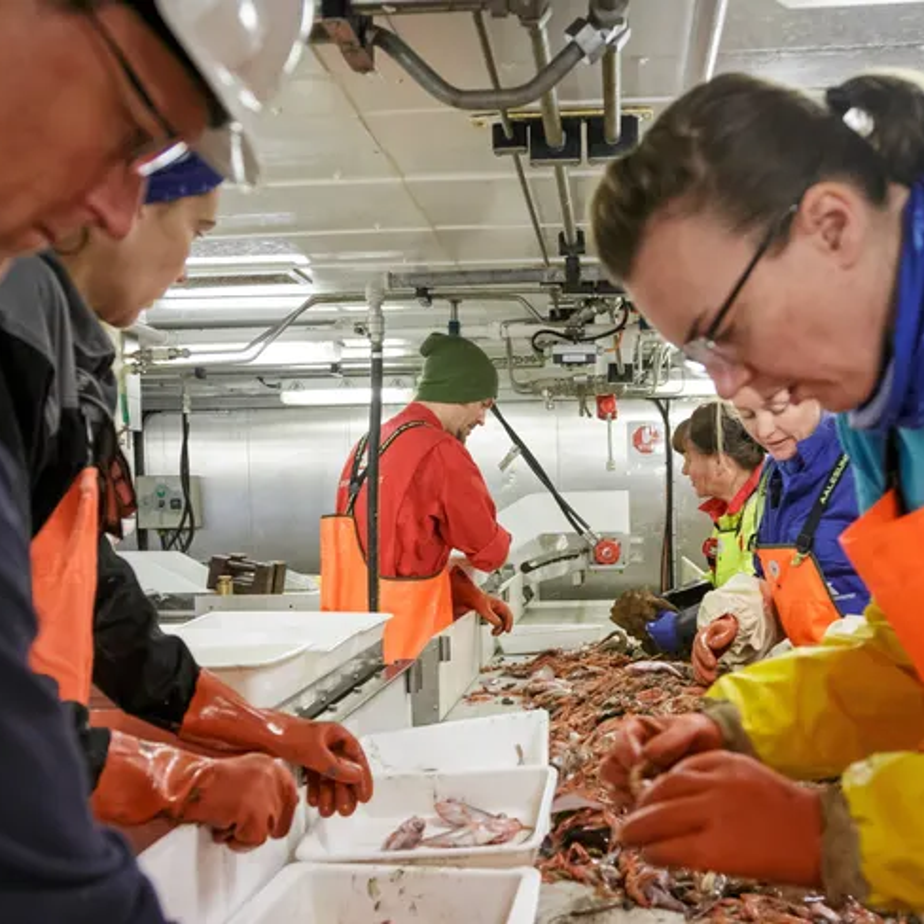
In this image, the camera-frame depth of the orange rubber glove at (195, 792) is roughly 1.18 meters.
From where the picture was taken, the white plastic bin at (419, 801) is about 1.59 meters away.
